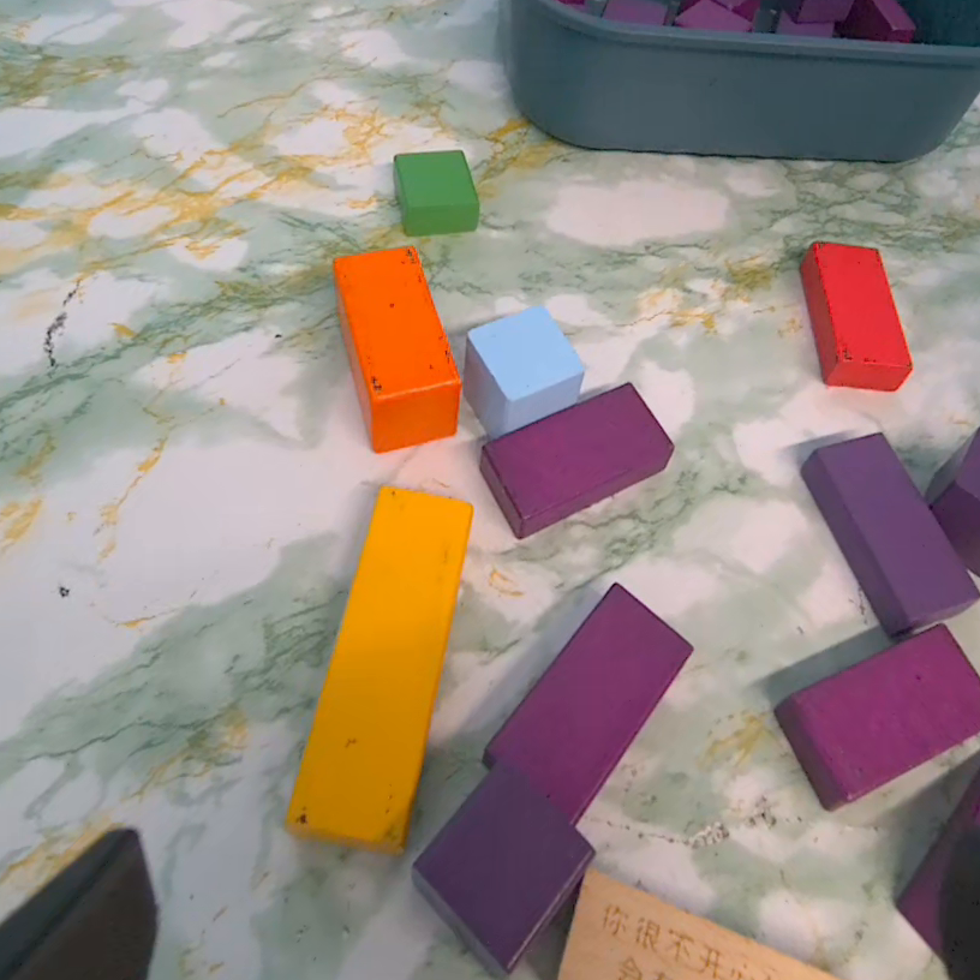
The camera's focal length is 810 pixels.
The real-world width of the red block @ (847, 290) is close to 3 cm.
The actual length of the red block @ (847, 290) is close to 6 cm.
